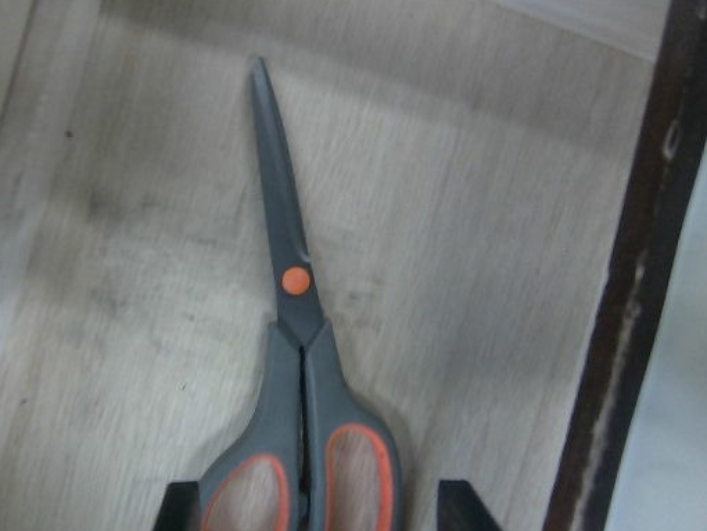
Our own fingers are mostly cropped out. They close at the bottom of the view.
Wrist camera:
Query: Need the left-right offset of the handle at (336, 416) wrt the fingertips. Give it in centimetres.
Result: Right 1.2 centimetres.
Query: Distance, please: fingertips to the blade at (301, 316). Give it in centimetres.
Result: 8.5 centimetres.
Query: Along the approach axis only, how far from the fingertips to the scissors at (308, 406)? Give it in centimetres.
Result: 7.2 centimetres.
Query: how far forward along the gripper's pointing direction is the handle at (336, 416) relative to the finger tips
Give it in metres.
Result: 0.072 metres.
